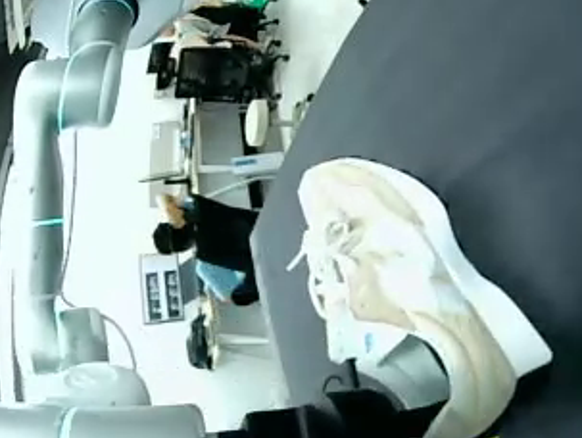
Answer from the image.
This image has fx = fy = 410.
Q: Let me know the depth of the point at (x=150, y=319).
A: Maybe 3.13m.
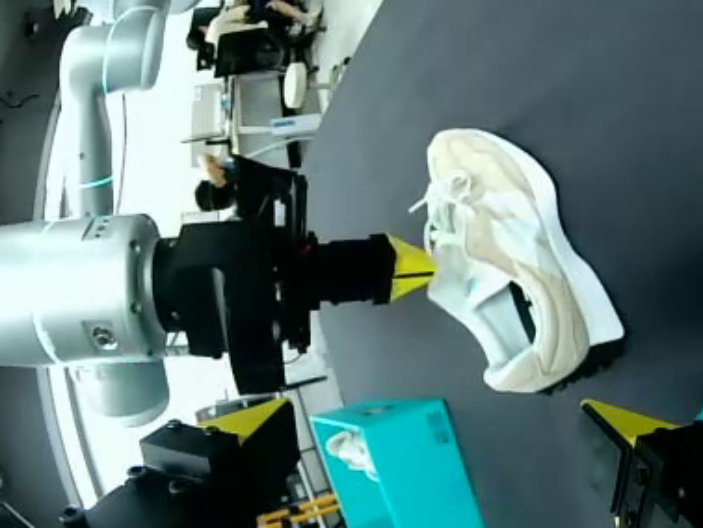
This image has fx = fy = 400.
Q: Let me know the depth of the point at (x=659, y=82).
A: Maybe 0.21m.
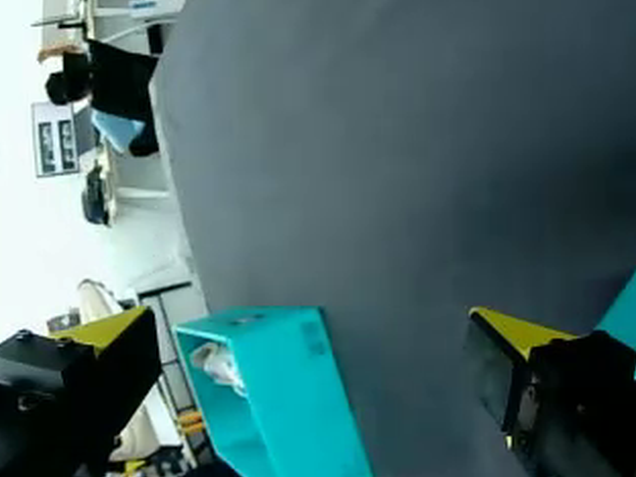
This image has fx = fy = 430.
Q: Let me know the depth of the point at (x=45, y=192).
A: Maybe 2.78m.
